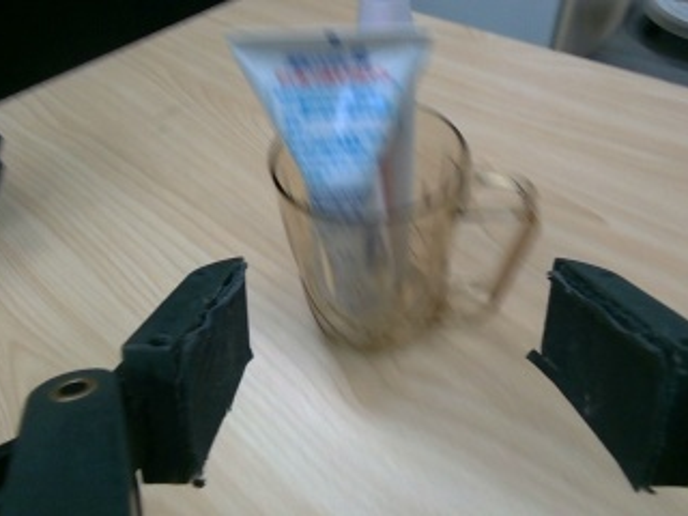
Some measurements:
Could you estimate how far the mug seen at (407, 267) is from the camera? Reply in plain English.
The mug seen at (407, 267) sits 21.0 centimetres from the camera.

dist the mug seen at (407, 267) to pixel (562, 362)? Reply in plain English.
The actual distance between the mug seen at (407, 267) and pixel (562, 362) is close to 11.9 centimetres.

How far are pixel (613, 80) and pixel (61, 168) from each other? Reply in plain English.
The distance separating pixel (613, 80) and pixel (61, 168) is roughly 45.3 centimetres.

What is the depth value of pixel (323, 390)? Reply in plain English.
Judging by eye, pixel (323, 390) is 22.7 centimetres from the camera.

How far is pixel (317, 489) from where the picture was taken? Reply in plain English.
The camera's distance to pixel (317, 489) comes out to 19.8 centimetres.

